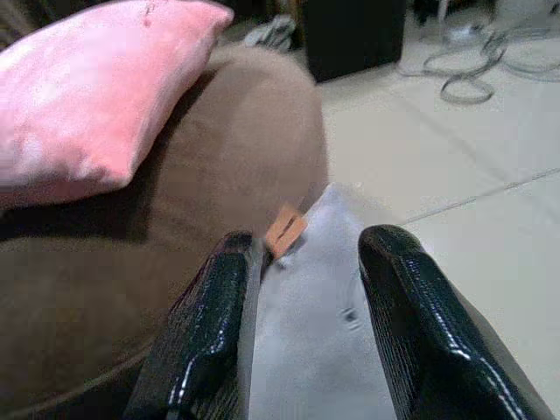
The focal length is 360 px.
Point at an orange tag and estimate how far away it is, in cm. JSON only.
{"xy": [289, 227], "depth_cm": 35.5}
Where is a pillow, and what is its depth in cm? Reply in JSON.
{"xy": [94, 83], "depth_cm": 33.5}
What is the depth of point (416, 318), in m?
0.063
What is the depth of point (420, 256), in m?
0.075
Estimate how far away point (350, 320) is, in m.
0.320
